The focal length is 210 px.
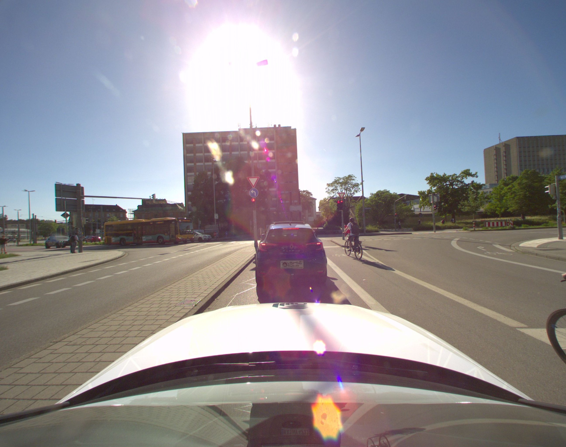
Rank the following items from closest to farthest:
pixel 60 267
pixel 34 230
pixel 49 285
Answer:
pixel 49 285, pixel 60 267, pixel 34 230

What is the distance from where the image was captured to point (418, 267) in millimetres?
7032

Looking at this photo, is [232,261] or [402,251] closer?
[232,261]

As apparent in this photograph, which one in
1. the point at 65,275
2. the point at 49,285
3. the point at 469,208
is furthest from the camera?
the point at 469,208

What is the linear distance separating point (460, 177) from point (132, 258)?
60307mm

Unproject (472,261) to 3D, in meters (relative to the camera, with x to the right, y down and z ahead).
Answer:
(6.85, 1.43, 7.84)

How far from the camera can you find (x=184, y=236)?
24.5 m

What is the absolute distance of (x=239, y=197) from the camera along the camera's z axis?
50662mm

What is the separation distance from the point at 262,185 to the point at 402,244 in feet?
145

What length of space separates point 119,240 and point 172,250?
15629 mm

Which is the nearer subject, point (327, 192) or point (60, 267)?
point (60, 267)

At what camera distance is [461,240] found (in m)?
13.9

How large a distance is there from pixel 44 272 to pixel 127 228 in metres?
21.2

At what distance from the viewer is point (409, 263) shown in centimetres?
765

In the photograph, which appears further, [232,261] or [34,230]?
[34,230]

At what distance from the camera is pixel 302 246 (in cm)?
499

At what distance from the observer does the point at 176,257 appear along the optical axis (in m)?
11.3

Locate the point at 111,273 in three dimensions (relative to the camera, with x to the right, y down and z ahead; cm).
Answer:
(-648, 186, 782)

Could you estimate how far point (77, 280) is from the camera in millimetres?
6860

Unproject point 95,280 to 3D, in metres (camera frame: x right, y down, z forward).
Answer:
(-6.17, 1.85, 6.84)

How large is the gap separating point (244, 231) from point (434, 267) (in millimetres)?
49886

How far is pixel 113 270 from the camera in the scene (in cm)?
842

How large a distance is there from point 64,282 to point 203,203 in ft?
151
